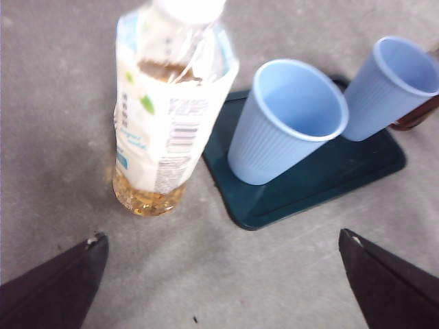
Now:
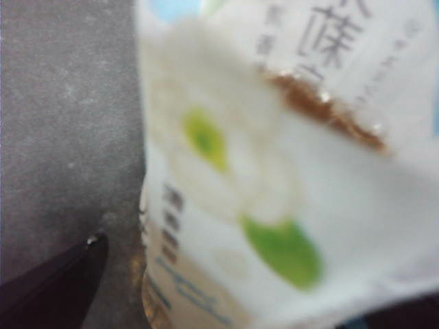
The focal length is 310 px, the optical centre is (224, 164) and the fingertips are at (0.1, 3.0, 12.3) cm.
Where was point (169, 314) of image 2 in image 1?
[126, 171]
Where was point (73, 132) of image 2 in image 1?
[67, 91]
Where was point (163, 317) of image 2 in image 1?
[123, 180]
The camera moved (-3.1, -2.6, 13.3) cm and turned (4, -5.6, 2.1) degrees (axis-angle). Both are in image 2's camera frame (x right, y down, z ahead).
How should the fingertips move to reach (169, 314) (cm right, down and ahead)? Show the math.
Match in image 1: (126, 171)
Lens distortion: small
Without the rotation = (126, 171) rotated by (-4, 5.6, -2.1) degrees = (159, 195)
Parallax in y = 195 - 314 = -119 px
Pixels from centre = 195 - 164 = 31 px
Depth = (focal length * move down - pixels from centre * move ahead) / parallax = (310 * (-2.6) - 31 * 13.3) / (-119) = (-806 - 412.3) / (-119) = -1218.3 / (-119) = 10.2 cm
Right of the camera = (x - centre x) * depth / focal length = (169 - 224) * 10.2 / 310 = -1.8 cm
Down from the camera = (y - centre y) * depth / focal length = (314 - 164) * 10.2 / 310 = 4.9 cm
From the fingertips = (right, down, depth) - fingertips = (-1.8, 4.9, 10.2) - (0.1, 3.0, 12.3) = (-1.9, 1.9, -2.1) cm
Between the fingers? maybe
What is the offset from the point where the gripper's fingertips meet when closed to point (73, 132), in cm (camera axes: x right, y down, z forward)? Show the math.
Match in image 1: (67, 91)
Lens distortion: small
Without the rotation = (67, 91) rotated by (-4, 5.6, -2.1) degrees = (103, 121)
Parallax in x = 103 - 73 = 30 px
Pixels from centre = 103 - 224 = -121 px
Depth = (focal length * move right - pixels from centre * move ahead) / parallax = (310 * (-3.1) - (-121) * 13.3) / 30 = (-961 - (-1609.3)) / 30 = 648.3 / 30 = 21.6 cm
Right of the camera = (x - centre x) * depth / focal length = (73 - 224) * 21.6 / 310 = -10.5 cm
Down from the camera = (y - centre y) * depth / focal length = (132 - 164) * 21.6 / 310 = -2.2 cm
From the fingertips = (right, down, depth) - fingertips = (-10.5, -2.2, 21.6) - (0.1, 3.0, 12.3) = (-10.6, -5.2, 9.3) cm
Between the fingers? no
